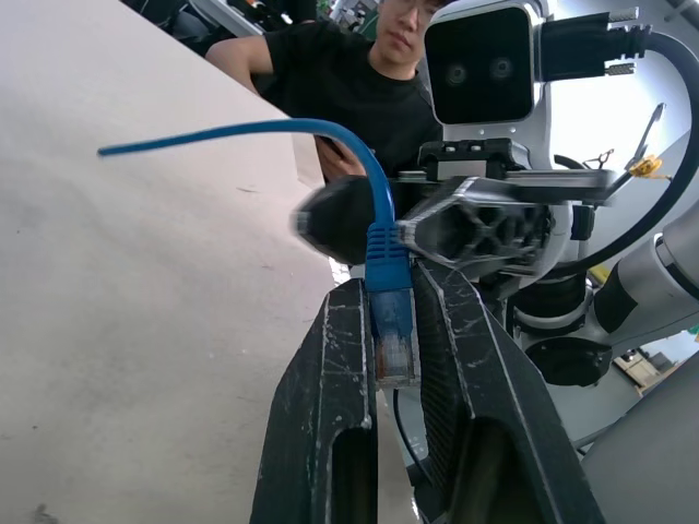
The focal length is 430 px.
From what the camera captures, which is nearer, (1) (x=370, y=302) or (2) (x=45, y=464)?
(1) (x=370, y=302)

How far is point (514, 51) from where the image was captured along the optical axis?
151 mm

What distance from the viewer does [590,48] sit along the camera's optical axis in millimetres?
139

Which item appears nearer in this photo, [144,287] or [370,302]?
[370,302]

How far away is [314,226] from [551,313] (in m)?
0.228

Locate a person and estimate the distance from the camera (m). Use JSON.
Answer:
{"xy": [362, 87], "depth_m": 0.916}

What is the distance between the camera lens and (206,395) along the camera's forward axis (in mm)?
200

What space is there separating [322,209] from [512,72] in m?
0.086

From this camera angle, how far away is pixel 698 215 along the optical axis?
0.841ft

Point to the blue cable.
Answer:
[370,176]

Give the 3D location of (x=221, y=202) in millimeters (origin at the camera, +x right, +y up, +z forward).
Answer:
(-101, 48, 339)

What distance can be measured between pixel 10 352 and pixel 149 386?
52 millimetres

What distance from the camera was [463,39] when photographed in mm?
159

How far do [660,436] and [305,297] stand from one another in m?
0.242

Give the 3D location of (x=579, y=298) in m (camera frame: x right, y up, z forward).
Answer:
(0.158, -0.024, 0.295)

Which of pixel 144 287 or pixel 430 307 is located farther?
pixel 144 287

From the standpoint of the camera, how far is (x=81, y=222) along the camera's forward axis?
0.230m

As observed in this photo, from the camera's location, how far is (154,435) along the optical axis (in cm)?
17.1

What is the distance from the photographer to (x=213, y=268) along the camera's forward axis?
272 mm
